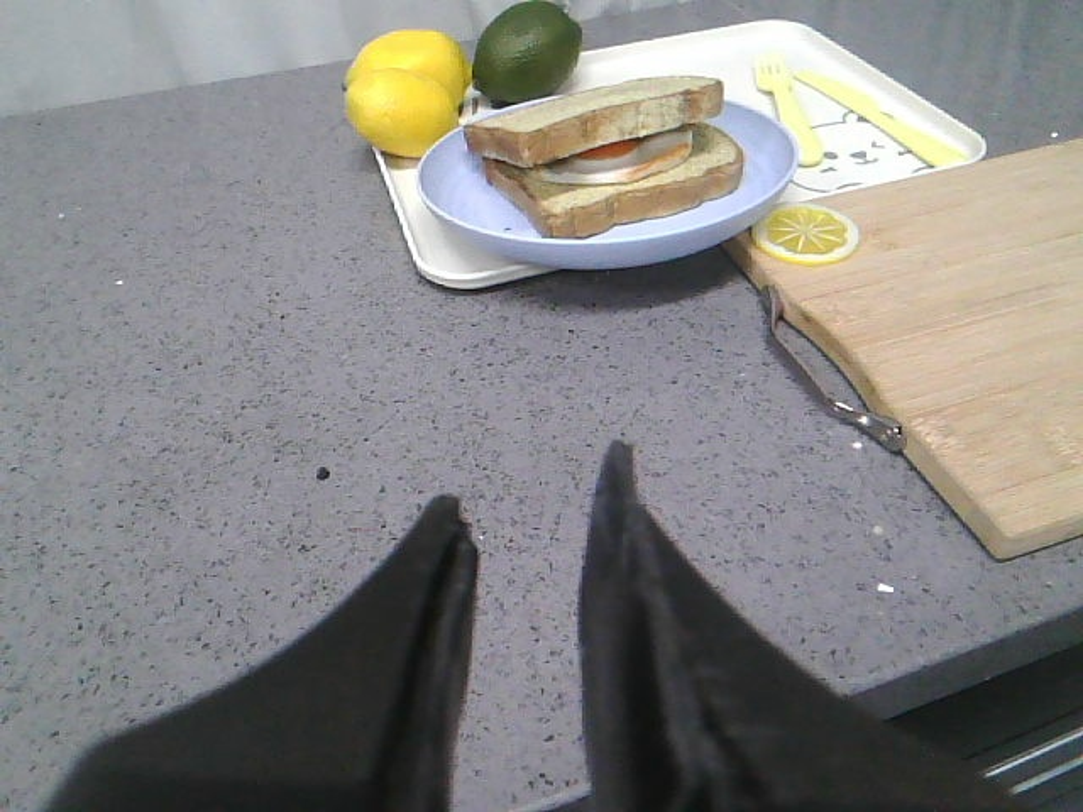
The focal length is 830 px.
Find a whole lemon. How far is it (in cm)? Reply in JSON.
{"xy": [400, 109], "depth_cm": 54.3}
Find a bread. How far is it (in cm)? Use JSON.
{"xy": [559, 127], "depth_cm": 43.8}
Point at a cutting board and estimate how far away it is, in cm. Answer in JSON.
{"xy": [950, 320], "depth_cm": 41.5}
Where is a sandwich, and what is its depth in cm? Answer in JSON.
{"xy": [599, 159], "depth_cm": 47.0}
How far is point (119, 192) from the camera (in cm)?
57.9
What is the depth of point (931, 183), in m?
0.507
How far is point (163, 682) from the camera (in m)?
0.306
